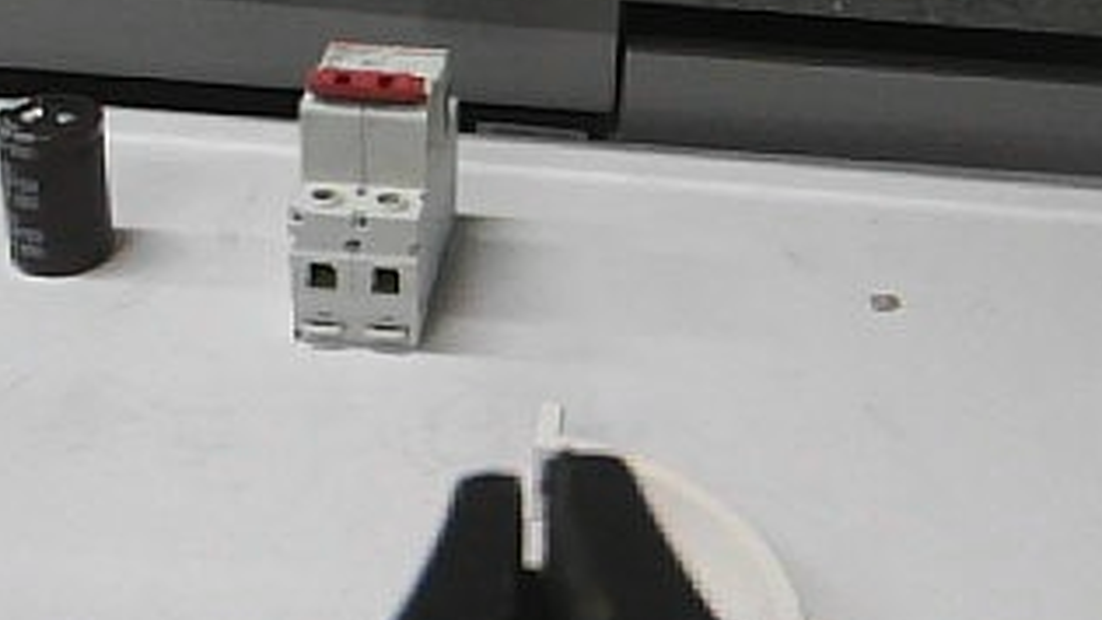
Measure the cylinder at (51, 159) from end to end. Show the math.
Physical size ≈ 5.3 cm
Endpoints: (46, 95), (62, 273)
Apparent size = √((62 - 46)² + (273 - 95)²) = 179 px
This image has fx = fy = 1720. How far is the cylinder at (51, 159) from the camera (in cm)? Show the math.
Depth = focal length × physical size / apparent size = 1720 × 5.3 / 179 = 50.9 cm
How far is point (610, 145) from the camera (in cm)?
60.1
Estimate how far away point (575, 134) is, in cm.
61.2
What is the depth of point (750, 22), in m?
0.60
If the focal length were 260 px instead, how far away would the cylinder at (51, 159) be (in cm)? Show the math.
Depth = focal length × physical size / apparent size = 260 × 5.3 / 179 = 7.7 cm
